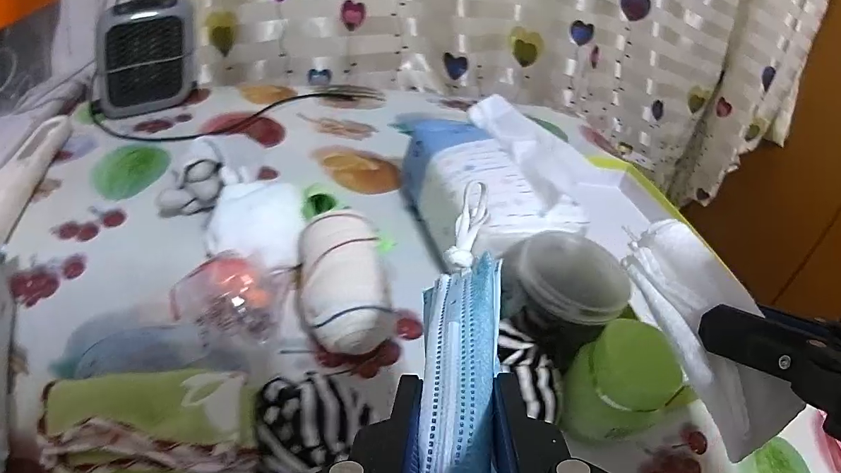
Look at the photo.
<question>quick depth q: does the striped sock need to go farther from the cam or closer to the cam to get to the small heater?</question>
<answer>farther</answer>
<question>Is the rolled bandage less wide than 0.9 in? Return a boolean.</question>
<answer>false</answer>
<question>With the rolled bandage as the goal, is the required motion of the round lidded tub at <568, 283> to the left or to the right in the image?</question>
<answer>left</answer>
